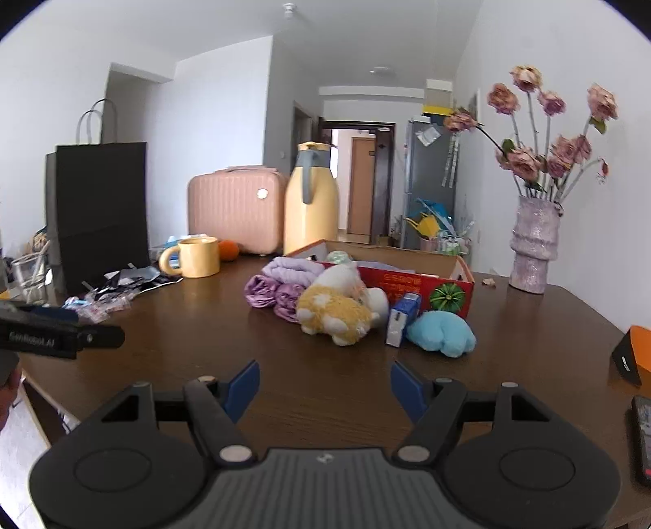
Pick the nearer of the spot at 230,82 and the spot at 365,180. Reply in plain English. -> Of the spot at 230,82 and the spot at 365,180, the shallower in depth is the spot at 230,82.
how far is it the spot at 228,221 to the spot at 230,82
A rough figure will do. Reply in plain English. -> The estimated distance from the spot at 230,82 to the spot at 228,221 is 2.9 metres.
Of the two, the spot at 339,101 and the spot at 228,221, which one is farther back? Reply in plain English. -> When the spot at 339,101 and the spot at 228,221 are compared by camera distance, the farther is the spot at 339,101.
